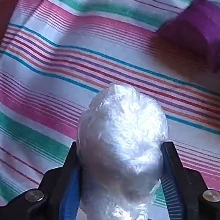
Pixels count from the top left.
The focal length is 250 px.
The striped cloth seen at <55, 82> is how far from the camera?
That's 7.7 inches.
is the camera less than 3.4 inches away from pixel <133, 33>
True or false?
false
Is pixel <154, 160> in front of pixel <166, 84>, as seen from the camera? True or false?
true
